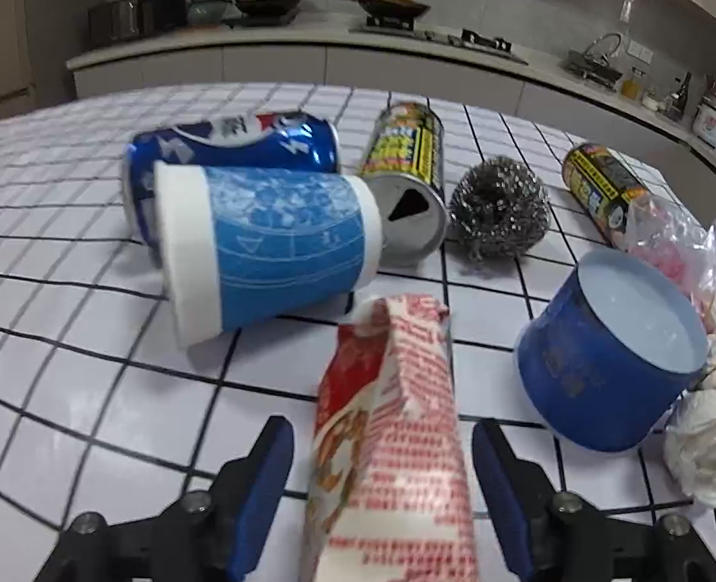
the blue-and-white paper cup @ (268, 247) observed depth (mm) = 133
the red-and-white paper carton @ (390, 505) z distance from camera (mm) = 69
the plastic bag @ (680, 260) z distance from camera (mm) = 138
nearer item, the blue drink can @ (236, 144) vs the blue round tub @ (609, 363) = blue round tub
